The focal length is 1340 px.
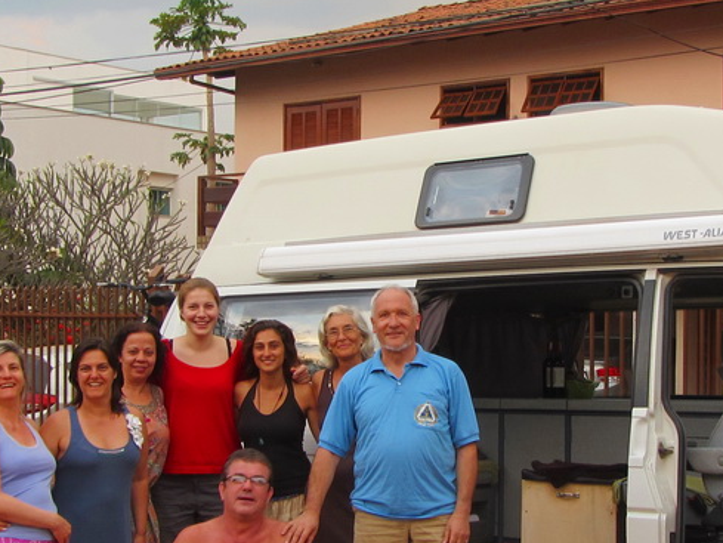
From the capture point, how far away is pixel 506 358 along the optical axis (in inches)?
314

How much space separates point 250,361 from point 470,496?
4.15ft

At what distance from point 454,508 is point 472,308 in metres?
2.50

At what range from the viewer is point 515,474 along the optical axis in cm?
753

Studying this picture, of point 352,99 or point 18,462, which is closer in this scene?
point 18,462

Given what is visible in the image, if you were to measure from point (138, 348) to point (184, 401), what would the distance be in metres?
0.37

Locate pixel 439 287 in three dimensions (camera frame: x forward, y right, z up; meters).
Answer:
(6.45, 0.38, -0.08)

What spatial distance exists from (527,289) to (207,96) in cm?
2447

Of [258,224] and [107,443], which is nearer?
[107,443]

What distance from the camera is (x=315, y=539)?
5.93 m

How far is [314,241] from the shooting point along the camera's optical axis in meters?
6.98

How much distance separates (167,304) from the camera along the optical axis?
7.91 m

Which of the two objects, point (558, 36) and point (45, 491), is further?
point (558, 36)

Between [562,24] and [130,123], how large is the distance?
17.7m

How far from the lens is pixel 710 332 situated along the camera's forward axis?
339 inches

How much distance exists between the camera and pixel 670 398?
18.4 feet

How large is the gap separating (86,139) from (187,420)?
26606mm

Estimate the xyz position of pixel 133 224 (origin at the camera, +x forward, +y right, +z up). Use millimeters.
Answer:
(21041, -3521, 725)

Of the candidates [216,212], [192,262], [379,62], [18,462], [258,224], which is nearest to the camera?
[18,462]

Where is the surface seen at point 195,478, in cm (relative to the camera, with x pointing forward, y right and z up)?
(584, -72, -90)

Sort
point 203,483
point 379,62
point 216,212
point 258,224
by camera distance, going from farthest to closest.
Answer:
1. point 379,62
2. point 216,212
3. point 258,224
4. point 203,483

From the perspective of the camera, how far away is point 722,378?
23.6 feet

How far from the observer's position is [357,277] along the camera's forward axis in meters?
6.68
